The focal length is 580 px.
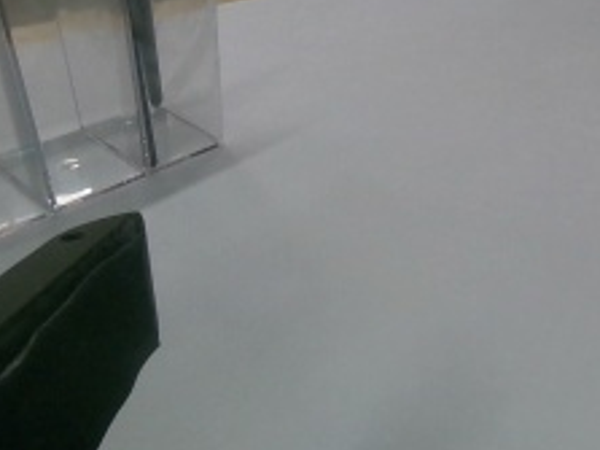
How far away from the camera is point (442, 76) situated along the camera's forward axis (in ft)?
1.208

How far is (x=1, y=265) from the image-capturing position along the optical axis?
8.62 inches

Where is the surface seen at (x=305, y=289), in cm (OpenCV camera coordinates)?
(0.3, 2.3, 20.9)

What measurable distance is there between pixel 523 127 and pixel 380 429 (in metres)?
0.213

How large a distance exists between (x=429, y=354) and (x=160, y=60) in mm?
154

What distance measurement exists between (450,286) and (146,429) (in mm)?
110

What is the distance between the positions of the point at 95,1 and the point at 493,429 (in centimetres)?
19.1

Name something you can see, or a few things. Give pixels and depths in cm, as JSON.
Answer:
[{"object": "holder", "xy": [12, 84], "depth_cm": 20.3}]

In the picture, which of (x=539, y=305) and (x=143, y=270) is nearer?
(x=143, y=270)

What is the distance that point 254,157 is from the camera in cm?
28.1

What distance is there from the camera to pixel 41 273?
76mm

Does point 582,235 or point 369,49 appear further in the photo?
point 369,49

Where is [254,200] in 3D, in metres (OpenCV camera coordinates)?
(-0.018, -0.011, 0.253)

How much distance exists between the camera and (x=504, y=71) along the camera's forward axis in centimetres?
38.1

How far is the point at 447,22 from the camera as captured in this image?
1.496ft

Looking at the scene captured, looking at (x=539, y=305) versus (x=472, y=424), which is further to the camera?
(x=539, y=305)

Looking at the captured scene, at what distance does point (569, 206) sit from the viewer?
253 mm

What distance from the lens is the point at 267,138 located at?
11.66 inches
